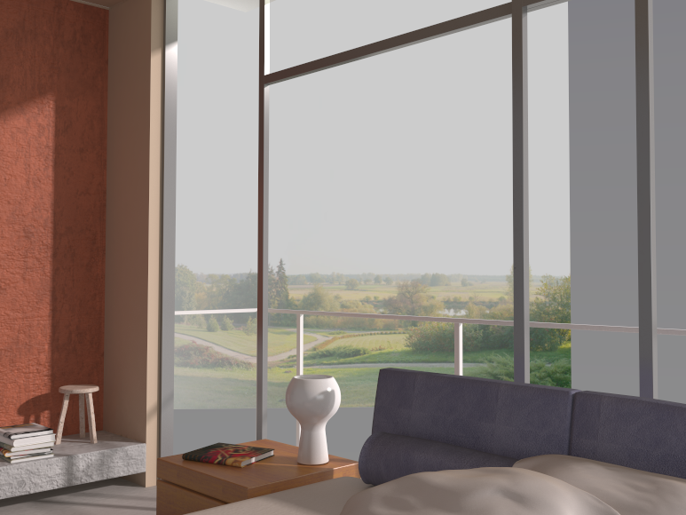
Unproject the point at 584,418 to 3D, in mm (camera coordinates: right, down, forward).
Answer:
(732, 488, 2384)

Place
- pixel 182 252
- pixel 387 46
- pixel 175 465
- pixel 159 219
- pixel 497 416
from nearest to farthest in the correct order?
1. pixel 497 416
2. pixel 175 465
3. pixel 387 46
4. pixel 159 219
5. pixel 182 252

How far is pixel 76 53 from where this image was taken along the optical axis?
17.3 feet

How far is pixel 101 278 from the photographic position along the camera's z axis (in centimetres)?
537

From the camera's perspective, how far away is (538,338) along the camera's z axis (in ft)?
73.2

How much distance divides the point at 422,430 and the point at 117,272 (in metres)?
3.06

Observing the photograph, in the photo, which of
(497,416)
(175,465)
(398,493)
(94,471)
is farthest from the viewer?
(94,471)

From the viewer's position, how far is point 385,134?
22166 millimetres

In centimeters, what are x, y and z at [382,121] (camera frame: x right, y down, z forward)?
(113, -385, 2217)

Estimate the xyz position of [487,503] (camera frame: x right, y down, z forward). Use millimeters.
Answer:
(366, 621, 1997)

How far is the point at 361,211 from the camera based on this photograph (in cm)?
2208

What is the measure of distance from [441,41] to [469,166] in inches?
145

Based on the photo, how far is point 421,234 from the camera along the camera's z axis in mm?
22160

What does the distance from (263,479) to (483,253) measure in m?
19.8

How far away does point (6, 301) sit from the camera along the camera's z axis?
16.2 ft

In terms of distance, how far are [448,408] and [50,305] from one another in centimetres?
328

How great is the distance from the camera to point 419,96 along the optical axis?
73.0 feet

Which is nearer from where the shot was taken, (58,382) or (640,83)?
(640,83)

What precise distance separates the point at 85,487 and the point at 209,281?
1700 cm

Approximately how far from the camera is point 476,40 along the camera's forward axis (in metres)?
22.4

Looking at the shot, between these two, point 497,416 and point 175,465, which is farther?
point 175,465

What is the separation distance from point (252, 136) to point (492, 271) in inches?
306

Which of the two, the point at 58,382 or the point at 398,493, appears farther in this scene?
the point at 58,382
